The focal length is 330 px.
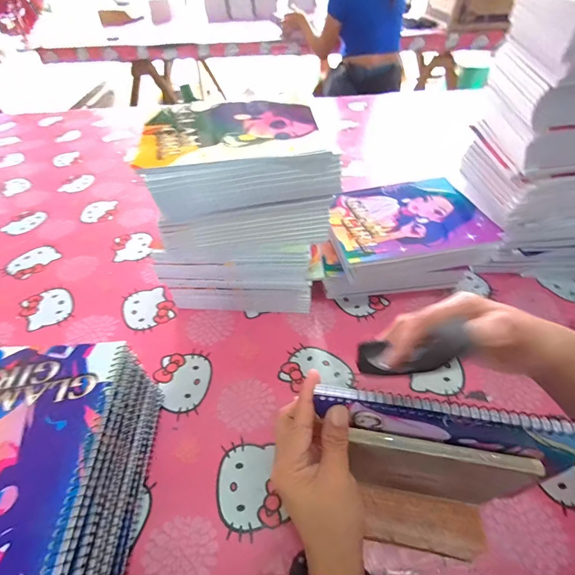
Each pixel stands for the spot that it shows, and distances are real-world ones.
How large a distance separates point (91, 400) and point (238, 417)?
16.2 cm

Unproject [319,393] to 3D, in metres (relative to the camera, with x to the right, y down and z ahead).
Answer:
(0.024, 0.079, 0.245)

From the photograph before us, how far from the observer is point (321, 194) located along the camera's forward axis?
37.1cm

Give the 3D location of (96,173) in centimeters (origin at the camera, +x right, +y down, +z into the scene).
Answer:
(-45.4, -27.0, 78.3)

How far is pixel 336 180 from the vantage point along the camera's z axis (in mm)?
362

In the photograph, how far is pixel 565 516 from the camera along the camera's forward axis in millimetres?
314

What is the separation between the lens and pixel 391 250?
0.412 m

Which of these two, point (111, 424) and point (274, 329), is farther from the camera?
point (274, 329)

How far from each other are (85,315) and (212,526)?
0.348 meters

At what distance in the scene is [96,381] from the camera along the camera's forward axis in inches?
11.51

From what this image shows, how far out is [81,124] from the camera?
3.265ft

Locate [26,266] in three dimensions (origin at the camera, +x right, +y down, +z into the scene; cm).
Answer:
(-45.4, -3.7, 56.8)

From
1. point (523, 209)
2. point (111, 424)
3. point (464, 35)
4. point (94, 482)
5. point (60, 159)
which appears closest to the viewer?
point (94, 482)

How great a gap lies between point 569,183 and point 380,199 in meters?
0.223

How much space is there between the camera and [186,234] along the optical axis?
1.254 ft

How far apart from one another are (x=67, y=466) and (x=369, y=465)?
0.272 metres

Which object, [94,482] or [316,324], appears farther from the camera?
[316,324]

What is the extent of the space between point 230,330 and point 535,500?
0.382 metres

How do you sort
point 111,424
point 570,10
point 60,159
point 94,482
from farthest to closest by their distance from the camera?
point 60,159 > point 570,10 > point 111,424 > point 94,482

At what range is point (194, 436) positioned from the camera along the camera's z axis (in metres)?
0.370

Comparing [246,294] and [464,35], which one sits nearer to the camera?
[246,294]

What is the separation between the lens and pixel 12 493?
23.4 cm

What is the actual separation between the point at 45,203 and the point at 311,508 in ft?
2.573
